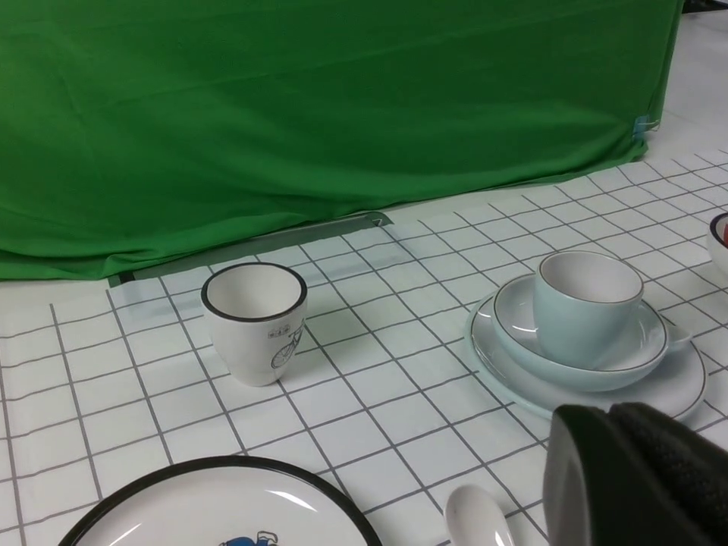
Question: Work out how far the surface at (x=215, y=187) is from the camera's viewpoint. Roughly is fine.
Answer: ~26 in

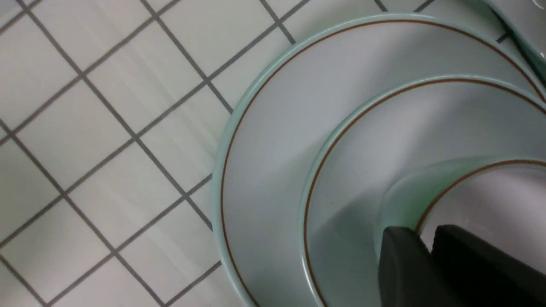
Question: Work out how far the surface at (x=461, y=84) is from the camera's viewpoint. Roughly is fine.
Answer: ~7 in

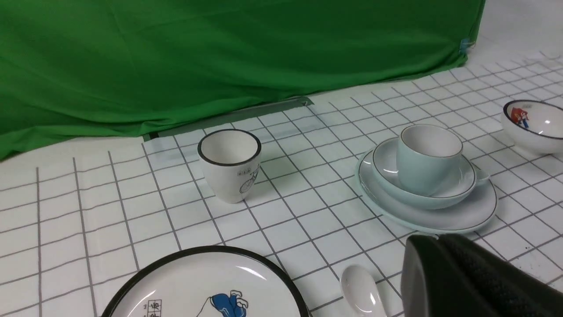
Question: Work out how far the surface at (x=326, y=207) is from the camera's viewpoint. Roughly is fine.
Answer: ~20 in

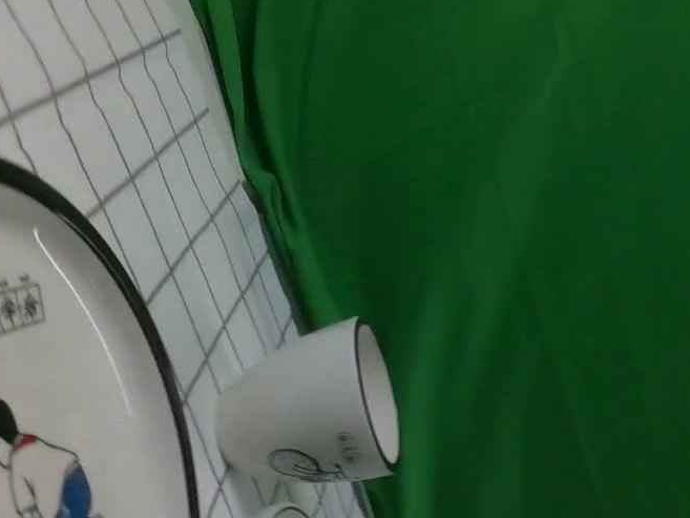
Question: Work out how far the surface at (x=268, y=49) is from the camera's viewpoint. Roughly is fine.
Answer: ~24 in

